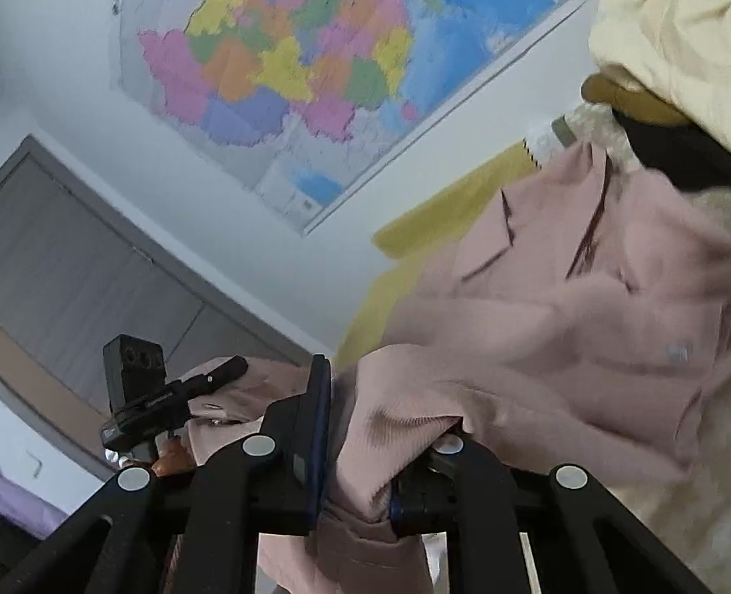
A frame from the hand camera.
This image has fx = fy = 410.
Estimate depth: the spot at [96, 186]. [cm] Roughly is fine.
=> 135
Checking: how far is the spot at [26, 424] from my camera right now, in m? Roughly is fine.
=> 1.15
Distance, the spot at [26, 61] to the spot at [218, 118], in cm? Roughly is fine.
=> 96
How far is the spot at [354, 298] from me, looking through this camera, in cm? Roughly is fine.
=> 113
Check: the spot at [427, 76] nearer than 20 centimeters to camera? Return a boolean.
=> False
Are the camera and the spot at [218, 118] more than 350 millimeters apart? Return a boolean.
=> True
